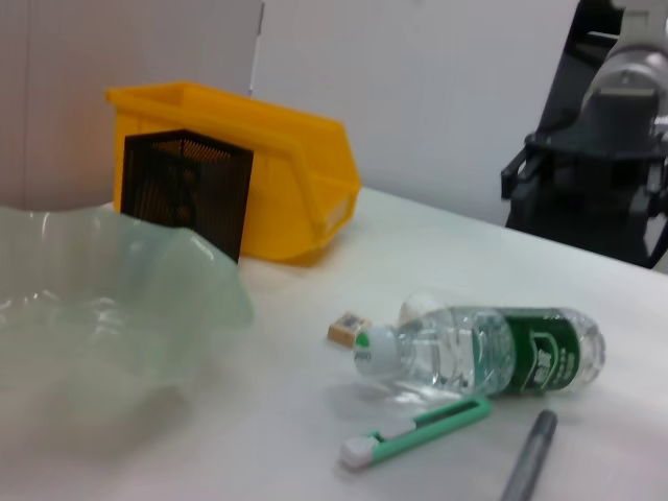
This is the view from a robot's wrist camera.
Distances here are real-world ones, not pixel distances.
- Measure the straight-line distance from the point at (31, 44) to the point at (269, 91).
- 40.1 cm
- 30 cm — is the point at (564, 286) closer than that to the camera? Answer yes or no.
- no
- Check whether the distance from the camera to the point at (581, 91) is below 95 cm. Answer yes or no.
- no
